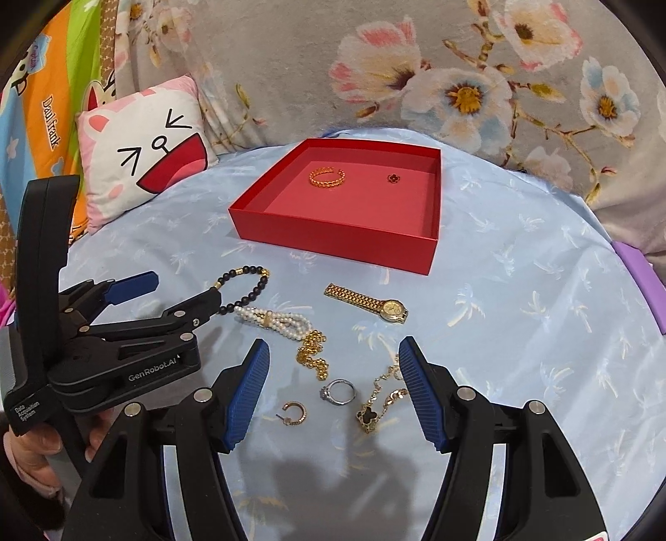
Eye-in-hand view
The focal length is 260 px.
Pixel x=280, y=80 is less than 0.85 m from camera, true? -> yes
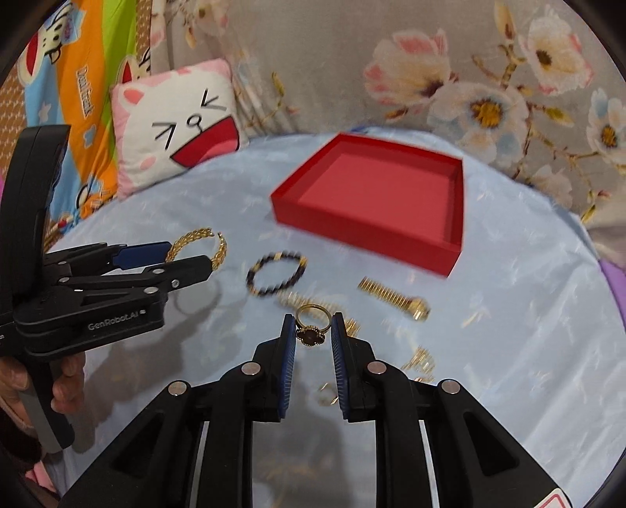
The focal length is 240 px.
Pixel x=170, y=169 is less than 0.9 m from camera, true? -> yes
